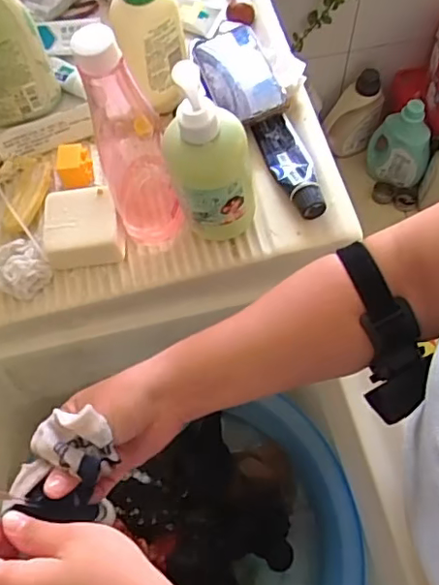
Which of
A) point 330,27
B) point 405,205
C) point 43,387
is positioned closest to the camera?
point 43,387

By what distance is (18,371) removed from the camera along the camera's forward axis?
58.2 centimetres

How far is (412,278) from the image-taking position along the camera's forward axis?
385 mm

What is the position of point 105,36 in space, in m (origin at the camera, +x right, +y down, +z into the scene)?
(-0.078, -0.175, 0.380)

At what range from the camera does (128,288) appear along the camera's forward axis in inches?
20.86

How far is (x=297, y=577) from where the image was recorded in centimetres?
59.2

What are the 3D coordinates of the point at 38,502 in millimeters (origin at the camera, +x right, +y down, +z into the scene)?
(-117, 135, 365)

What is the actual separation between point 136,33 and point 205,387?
0.34 metres

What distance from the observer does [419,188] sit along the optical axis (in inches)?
66.63

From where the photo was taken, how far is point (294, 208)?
543 mm

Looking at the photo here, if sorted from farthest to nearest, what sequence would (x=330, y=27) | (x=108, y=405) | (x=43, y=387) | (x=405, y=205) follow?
(x=405, y=205) > (x=330, y=27) > (x=43, y=387) > (x=108, y=405)

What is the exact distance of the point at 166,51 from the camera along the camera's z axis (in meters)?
0.55

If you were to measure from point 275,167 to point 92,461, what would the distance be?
33.5 centimetres

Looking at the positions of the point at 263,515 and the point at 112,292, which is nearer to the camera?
the point at 112,292

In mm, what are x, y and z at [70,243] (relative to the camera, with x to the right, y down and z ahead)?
(-137, -45, 515)

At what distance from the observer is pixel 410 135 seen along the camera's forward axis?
1547mm

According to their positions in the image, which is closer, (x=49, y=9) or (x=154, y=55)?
(x=154, y=55)

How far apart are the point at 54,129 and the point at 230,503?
44.5 cm

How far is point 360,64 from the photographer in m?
1.69

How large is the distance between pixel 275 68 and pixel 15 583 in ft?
1.76

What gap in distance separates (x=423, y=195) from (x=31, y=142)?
1306mm

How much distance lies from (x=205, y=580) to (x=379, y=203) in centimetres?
138.4
